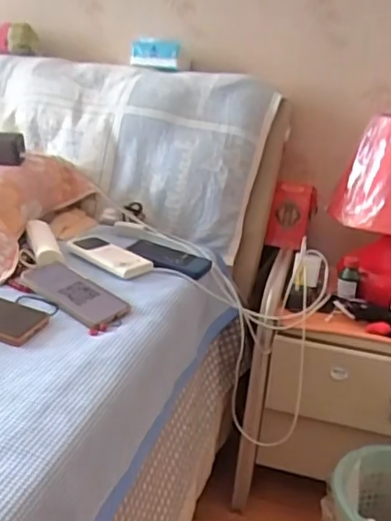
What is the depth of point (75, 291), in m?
0.817
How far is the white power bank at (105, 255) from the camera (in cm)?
95.4
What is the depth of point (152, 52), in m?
1.242
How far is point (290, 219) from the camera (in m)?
1.269
